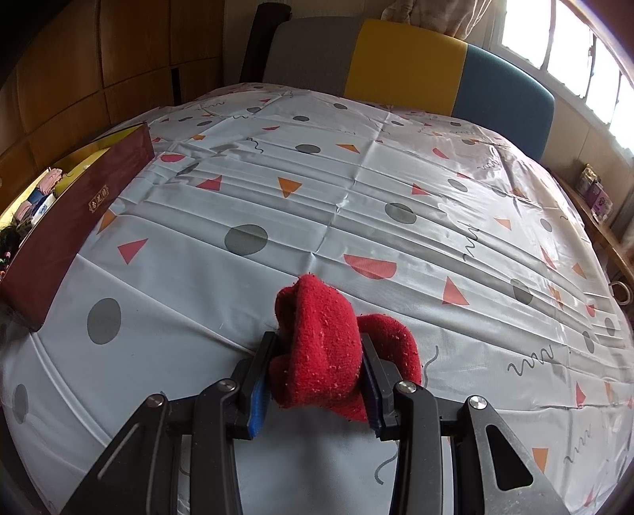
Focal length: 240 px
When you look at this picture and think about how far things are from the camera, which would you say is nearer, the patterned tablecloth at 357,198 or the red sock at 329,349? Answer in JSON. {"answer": "red sock"}
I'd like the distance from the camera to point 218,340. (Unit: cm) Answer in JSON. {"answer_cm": 11.8}
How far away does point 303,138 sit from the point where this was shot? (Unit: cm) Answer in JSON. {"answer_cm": 29.2}
